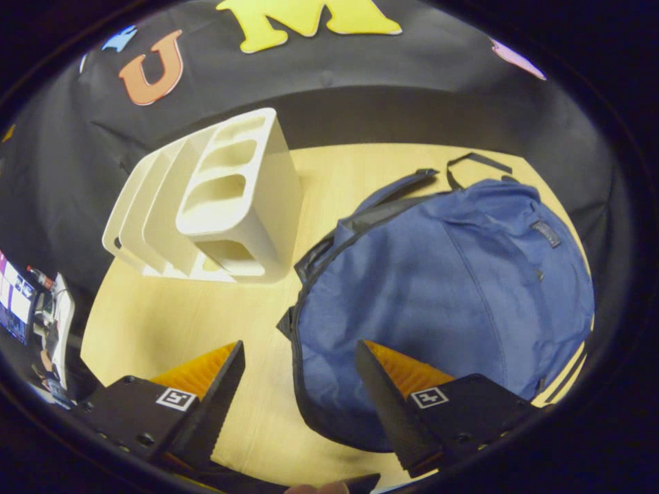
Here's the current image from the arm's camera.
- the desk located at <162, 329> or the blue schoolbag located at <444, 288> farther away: The desk.
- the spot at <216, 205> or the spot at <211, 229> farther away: The spot at <216, 205>.
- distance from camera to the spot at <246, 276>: 0.330 meters.
